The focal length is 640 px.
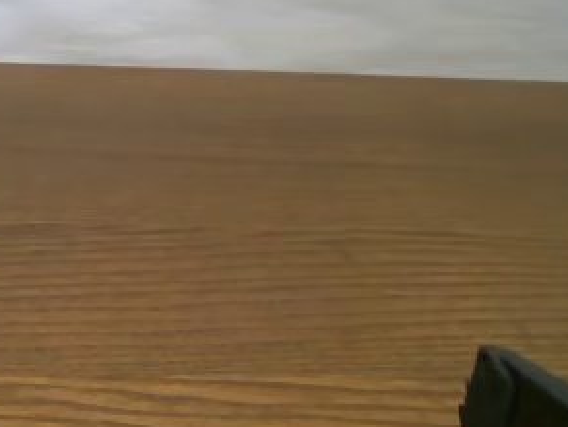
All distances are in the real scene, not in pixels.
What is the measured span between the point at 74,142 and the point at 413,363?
289 mm

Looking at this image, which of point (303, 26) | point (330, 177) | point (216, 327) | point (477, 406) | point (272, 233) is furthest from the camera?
point (303, 26)

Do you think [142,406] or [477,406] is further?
[142,406]

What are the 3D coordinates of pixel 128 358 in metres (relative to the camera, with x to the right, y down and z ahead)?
(-0.078, 0.073, 0.312)

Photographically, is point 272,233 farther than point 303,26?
No

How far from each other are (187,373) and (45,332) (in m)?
0.077

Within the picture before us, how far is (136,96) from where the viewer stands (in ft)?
1.809

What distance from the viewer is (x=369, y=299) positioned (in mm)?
381

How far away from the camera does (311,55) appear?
63.3 centimetres

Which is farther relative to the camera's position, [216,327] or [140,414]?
[216,327]

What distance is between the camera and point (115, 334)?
32.2cm

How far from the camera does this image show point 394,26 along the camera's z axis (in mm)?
632

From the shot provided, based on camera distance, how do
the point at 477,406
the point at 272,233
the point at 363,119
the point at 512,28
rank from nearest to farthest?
1. the point at 477,406
2. the point at 272,233
3. the point at 363,119
4. the point at 512,28

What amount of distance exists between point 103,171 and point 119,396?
7.82 inches

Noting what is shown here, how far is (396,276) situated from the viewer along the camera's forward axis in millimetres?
401

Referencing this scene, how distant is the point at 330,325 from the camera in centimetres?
35.9

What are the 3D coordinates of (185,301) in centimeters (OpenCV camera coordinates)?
(-5.6, 4.9, 35.2)

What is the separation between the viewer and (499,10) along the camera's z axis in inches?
25.22

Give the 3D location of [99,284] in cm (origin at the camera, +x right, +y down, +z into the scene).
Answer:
(-10.5, 4.1, 35.1)

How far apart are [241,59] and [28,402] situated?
42.4 cm

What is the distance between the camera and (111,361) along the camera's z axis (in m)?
0.308

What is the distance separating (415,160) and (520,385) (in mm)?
441

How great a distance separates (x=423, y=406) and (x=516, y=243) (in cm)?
16.8
